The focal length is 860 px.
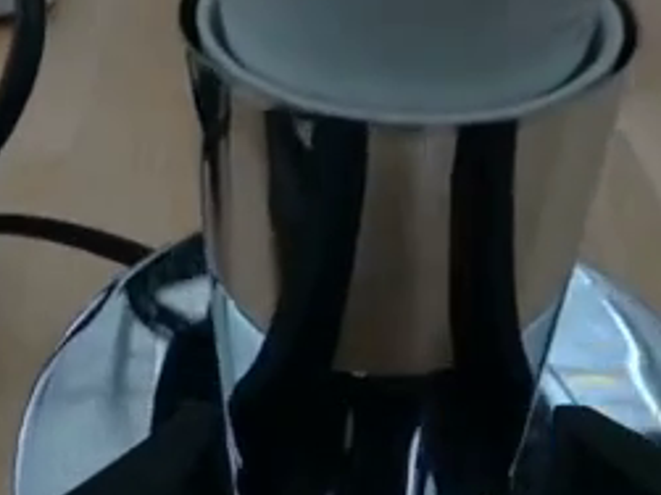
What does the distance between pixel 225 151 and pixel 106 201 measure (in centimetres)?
13.3

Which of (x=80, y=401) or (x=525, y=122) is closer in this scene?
(x=525, y=122)

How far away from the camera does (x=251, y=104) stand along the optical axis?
64 millimetres

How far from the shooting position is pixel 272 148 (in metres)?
0.065

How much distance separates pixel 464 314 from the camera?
0.073 meters

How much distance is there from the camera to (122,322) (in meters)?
0.131

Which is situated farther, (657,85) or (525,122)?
(657,85)

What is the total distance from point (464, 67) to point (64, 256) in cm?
13.8

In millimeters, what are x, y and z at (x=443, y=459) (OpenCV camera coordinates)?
(11, 21, 82)

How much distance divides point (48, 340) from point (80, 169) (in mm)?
57

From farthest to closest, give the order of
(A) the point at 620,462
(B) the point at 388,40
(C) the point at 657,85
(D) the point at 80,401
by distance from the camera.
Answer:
1. (C) the point at 657,85
2. (D) the point at 80,401
3. (A) the point at 620,462
4. (B) the point at 388,40

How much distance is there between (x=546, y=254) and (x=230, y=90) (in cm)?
3.0

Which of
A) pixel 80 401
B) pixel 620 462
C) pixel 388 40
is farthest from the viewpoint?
pixel 80 401

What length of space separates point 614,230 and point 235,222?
132mm

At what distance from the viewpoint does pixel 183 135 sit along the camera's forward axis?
217mm

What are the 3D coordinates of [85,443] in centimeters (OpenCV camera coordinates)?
(-3.4, 2.7, 11.5)

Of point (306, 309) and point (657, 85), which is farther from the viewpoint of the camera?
point (657, 85)

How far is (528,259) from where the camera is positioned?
0.236ft

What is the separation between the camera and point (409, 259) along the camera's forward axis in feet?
0.224

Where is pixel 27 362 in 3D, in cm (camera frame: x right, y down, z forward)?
(-5.7, 2.2, 15.8)

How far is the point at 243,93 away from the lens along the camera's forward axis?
0.064m

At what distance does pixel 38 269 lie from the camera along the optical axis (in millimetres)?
177
